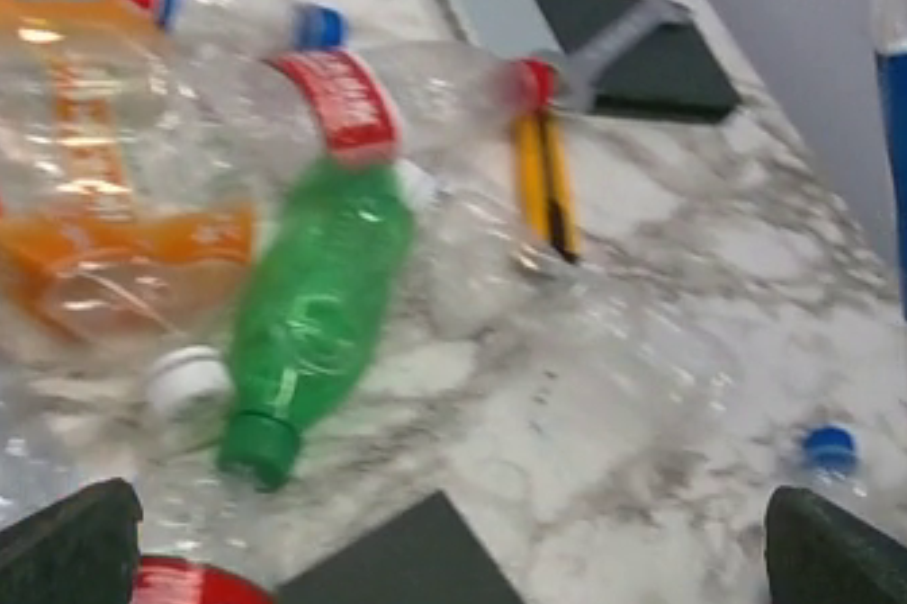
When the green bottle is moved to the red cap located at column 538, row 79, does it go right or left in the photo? right
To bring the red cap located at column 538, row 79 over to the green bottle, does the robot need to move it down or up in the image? down
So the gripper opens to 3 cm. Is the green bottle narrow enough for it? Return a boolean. false
